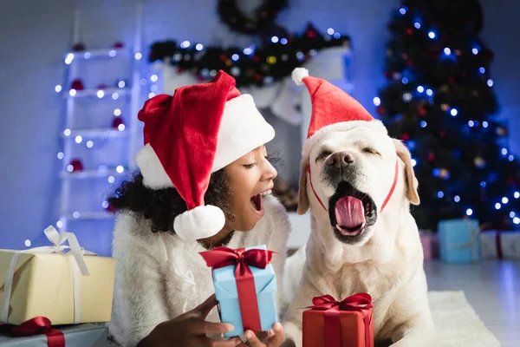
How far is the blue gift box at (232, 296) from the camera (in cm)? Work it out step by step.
Opposite edges: (246, 247), (262, 331)
Actual size ≈ 17.8 cm
Size in the image = √((262 − 246)² + (331 − 247)²) = 86 px
Focal length ≈ 480 px
Distance = focal length × actual size / size in the image = 480 × 17.8 / 86 = 99.3 cm
